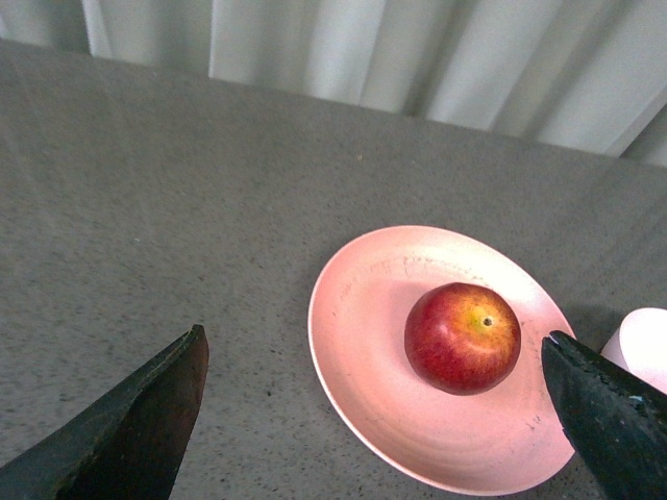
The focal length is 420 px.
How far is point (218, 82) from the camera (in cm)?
56.2
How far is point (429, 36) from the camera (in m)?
0.511
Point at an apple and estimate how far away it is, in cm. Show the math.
Pixel: (462, 327)
Opposite edges: (404, 338), (520, 338)
Size in the image = 520 − 404 = 116 px
True size ≈ 7.9 cm
Depth = focal length × true size / size in the image = 420 × 7.9 / 116 = 28.6 cm
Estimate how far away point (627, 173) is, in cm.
61.2
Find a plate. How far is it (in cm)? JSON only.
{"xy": [496, 442], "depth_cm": 29.7}
